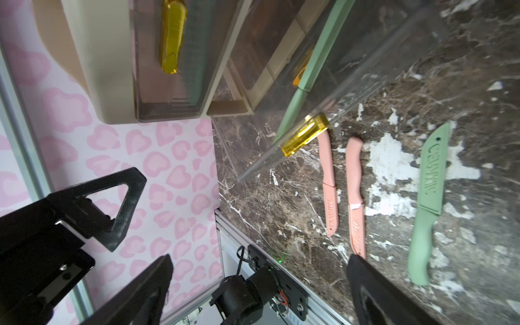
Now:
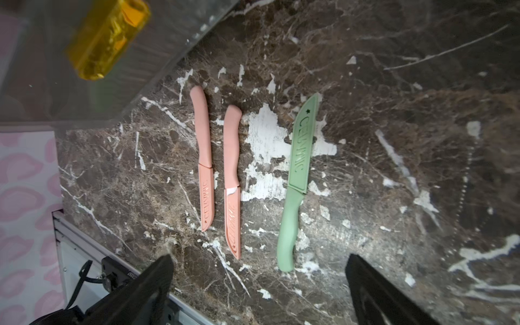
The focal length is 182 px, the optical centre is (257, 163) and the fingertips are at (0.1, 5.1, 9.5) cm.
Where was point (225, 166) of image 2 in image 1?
[348, 186]
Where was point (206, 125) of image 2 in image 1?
[329, 153]
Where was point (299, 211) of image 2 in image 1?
[432, 231]
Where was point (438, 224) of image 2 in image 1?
out of view
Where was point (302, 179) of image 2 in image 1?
[435, 201]
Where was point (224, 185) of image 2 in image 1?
[348, 201]
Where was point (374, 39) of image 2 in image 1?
out of view
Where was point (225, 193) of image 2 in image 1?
[349, 208]
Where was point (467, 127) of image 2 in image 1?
out of view
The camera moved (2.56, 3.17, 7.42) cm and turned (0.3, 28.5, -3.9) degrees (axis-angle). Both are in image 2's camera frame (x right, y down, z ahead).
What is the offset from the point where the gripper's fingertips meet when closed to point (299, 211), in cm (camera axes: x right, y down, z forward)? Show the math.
Match in image 1: (432, 231)
Lens distortion: small, but non-square pixels can throw off triangulation
Depth ≈ 18.9 cm
Right of the camera ≈ 4.3 cm
Down from the camera ≈ 4.7 cm
From the fingertips = (right, down, depth) - fingertips = (4.3, 4.7, 18.9) - (0.1, 5.1, 9.5) = (4.2, -0.4, 9.4) cm
Between the fingers? no
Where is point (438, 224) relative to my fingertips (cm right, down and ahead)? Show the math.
Match in image 1: out of view, so can't triangulate
Depth ≈ 14.4 cm
Right of the camera ≈ 14.3 cm
Down from the camera ≈ 4.5 cm
From the fingertips = (right, down, depth) - fingertips = (14.3, 4.5, 14.4) - (0.1, 5.1, 9.5) = (14.2, -0.6, 4.9) cm
Between the fingers? no
